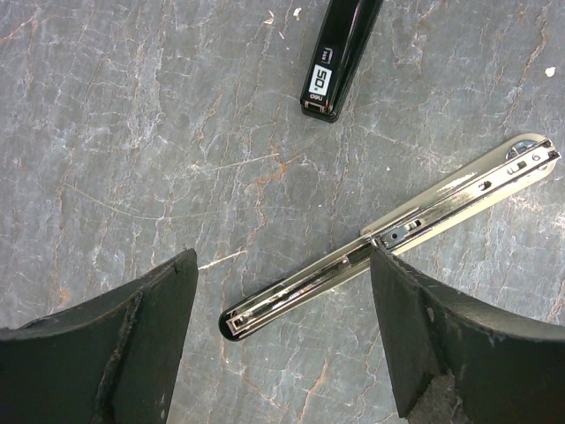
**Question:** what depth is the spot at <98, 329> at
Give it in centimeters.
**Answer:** 7.2 cm.

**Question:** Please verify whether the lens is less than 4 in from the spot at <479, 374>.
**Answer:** Yes.

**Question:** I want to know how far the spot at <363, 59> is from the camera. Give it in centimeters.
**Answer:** 28.4 cm.

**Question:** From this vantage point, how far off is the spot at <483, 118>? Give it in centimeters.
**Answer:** 26.6 cm.

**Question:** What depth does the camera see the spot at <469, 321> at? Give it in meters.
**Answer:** 0.072 m.

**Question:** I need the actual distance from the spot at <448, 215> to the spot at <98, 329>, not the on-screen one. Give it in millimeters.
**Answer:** 235 mm.

